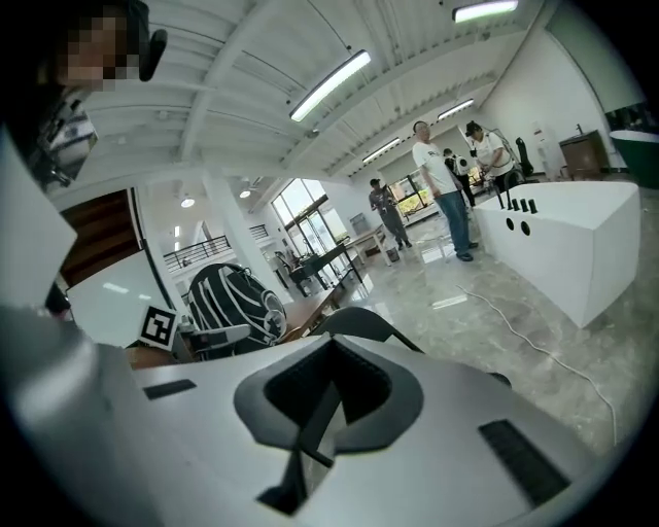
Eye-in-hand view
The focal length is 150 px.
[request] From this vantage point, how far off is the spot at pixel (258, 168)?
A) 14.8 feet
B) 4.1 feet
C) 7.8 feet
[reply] C)
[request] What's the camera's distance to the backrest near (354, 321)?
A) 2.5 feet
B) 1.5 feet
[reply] B)
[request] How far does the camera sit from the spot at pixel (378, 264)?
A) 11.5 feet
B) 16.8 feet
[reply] A)
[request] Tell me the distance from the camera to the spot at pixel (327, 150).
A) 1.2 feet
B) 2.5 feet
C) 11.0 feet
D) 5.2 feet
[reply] C)
